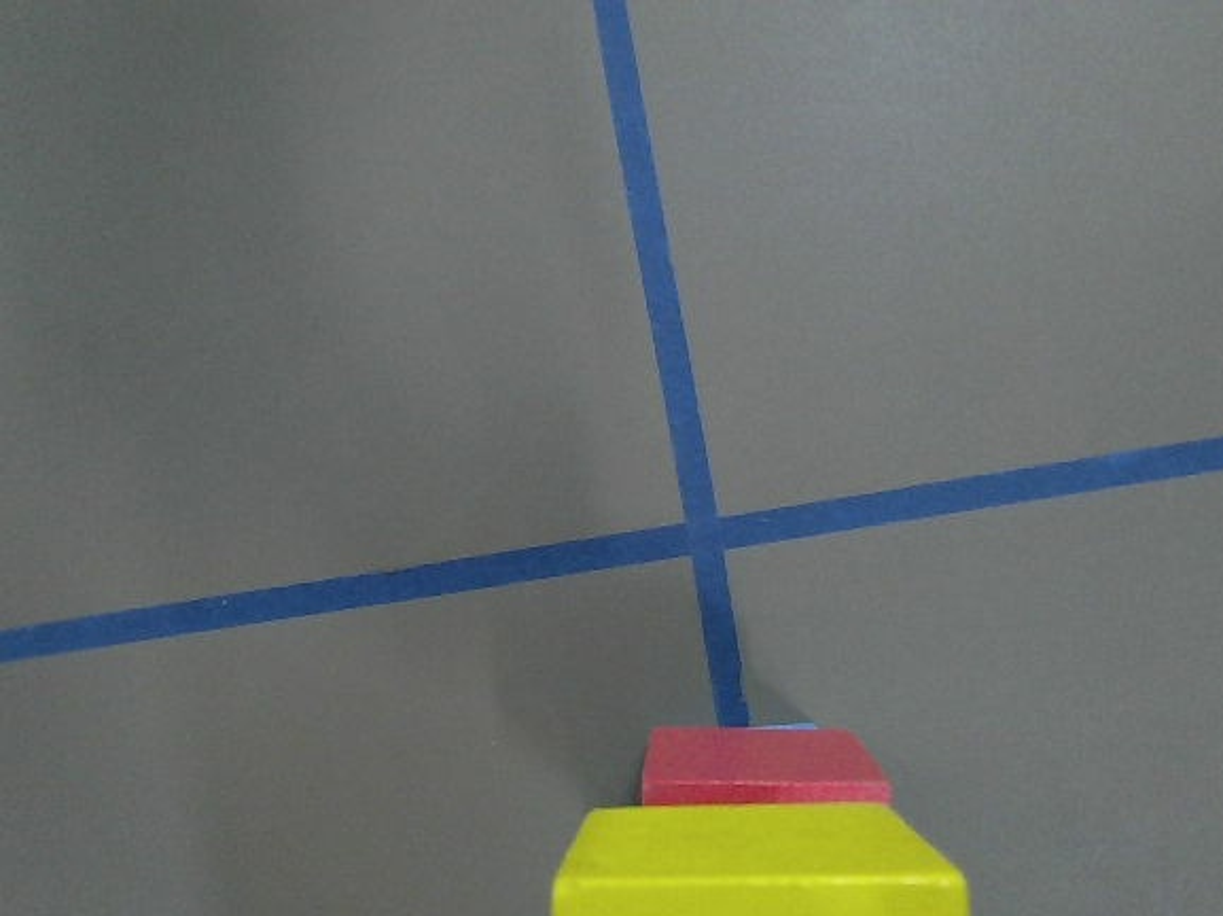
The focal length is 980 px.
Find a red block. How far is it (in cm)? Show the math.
Location: (840, 764)
Edge pixels: (645, 766), (878, 766)
Size in the image = 878 - 645 = 233 px
Real size: about 5.2 cm
Distance = focal length * real size / size in the image = 980 * 5.2 / 233 = 21.9 cm
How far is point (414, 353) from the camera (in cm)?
29.9
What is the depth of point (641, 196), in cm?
29.8
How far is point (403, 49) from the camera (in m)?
0.300
